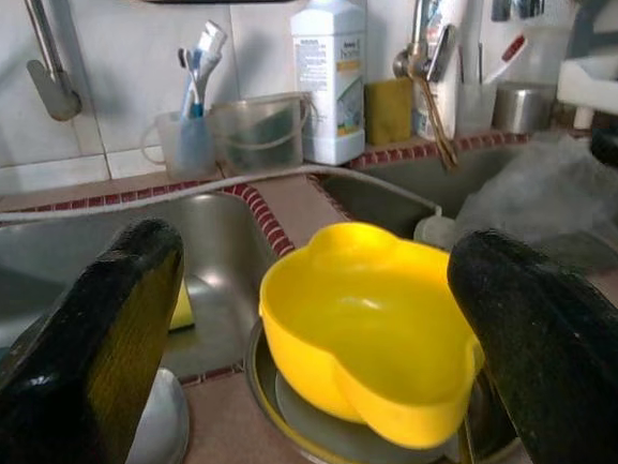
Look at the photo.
[request] Find a bowl. Give the pixel, then the depth in inches. Answer in JSON.
[reply] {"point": [375, 327], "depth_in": 10}
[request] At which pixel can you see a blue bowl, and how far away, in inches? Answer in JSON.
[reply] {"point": null, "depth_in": null}
